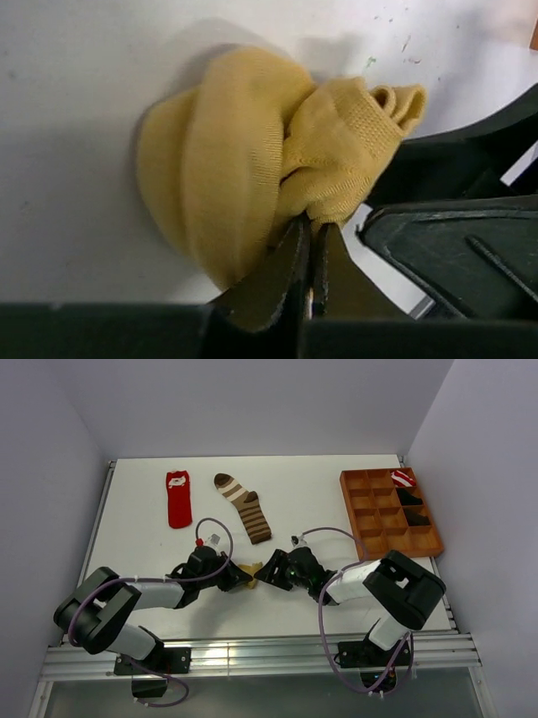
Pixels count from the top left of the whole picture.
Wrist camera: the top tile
The mustard-yellow sock at column 249, row 168, left of the hand or right of it? Tell me briefly. -> My answer: left.
How far away does the mustard-yellow sock at column 249, row 168 sit from the point where this was shot, in m? Tell me briefly. -> Roughly 0.117 meters from the viewpoint.
